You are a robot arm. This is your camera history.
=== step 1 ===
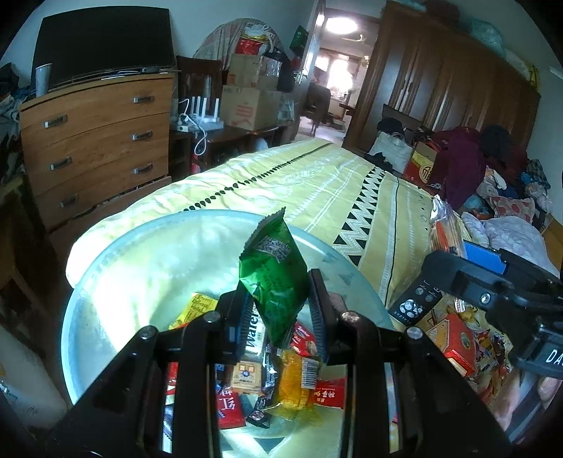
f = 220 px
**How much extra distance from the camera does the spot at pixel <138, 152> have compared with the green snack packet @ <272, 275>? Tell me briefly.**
by 73.9 centimetres

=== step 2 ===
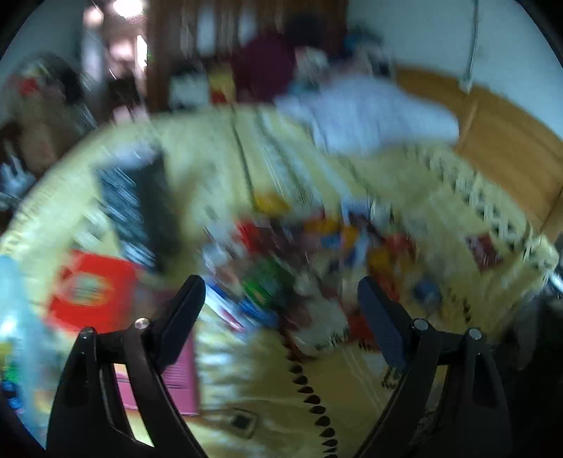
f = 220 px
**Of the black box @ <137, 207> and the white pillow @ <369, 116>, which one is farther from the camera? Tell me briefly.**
The white pillow.

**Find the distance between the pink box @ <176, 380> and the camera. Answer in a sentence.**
The pink box @ <176, 380> sits about 18.8 centimetres away.

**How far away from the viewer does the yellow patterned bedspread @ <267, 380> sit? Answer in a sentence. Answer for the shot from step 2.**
It's roughly 21.7 centimetres from the lens.

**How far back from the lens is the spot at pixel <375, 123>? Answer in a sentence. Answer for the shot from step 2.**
I'd say 72.3 centimetres.

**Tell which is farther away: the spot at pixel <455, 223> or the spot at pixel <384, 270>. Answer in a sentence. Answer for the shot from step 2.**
I think the spot at pixel <455, 223>.

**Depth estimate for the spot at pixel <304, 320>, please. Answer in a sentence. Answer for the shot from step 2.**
The depth is 27.3 centimetres.

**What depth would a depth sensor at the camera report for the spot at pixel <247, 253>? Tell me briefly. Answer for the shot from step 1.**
Looks like 8.6 centimetres.

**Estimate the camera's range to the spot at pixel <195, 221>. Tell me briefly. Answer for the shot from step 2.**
Maybe 42.0 centimetres.

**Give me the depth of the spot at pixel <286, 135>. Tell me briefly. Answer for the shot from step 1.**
About 217.5 centimetres from the camera.

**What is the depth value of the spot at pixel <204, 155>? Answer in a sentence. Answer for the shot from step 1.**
Its depth is about 118.9 centimetres.

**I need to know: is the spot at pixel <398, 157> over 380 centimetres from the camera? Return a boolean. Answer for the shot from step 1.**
False

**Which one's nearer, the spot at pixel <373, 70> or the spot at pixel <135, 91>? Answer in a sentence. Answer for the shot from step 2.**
The spot at pixel <373, 70> is in front.

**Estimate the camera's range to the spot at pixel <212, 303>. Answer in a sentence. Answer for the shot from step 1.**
I'd estimate 27.5 centimetres.

